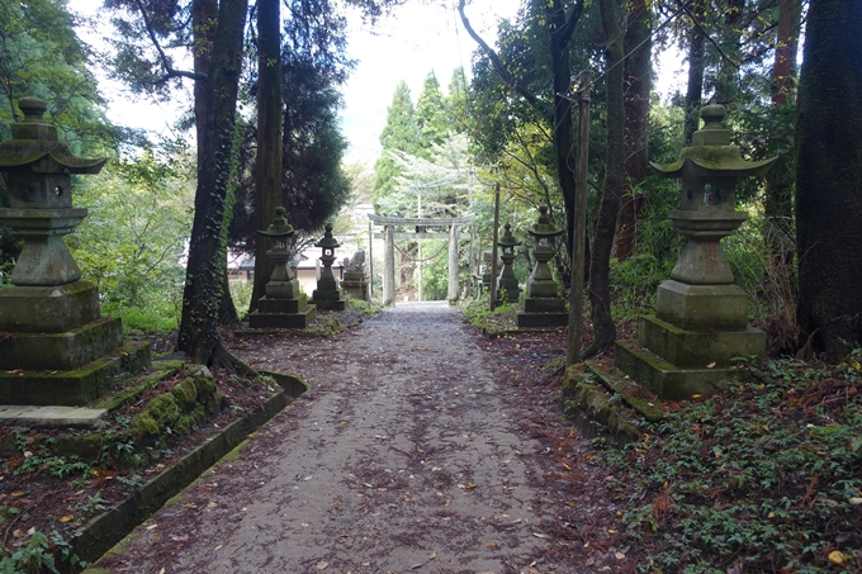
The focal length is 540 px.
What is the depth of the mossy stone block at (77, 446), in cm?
336.8
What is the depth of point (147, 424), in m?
3.723
